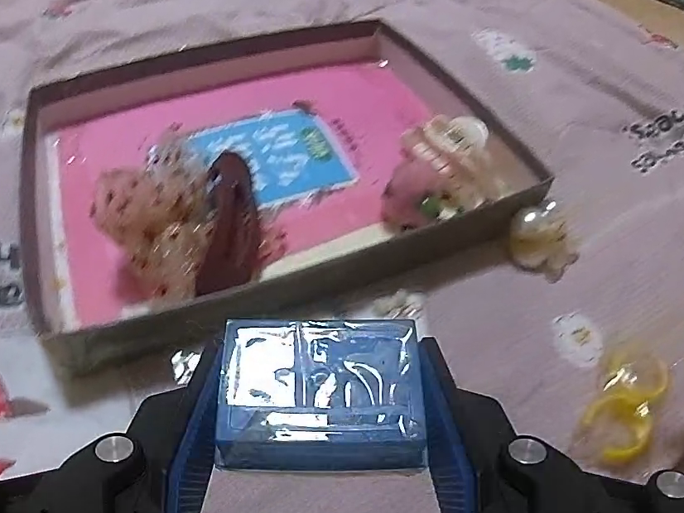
The dotted scrunchie is where the pink clip at (x=431, y=175) has to end up. Which way does it move, left or right? left
To get to the shallow brown tray at (x=120, y=333) in this view, which way must the dark red hair clip at (x=232, y=233) slide, left or right? left
Taking the small blue box at (x=319, y=395) as the fixed target, in which direction, right or left, must the pink clip at (x=431, y=175) travel within the frame? left
From the viewpoint of the camera, is the dotted scrunchie to the right or left of the pearl clip at (x=538, y=233)? left
Is the small blue box at (x=319, y=395) too wide to fit in a gripper that opens to 80 millimeters? Yes or no? no
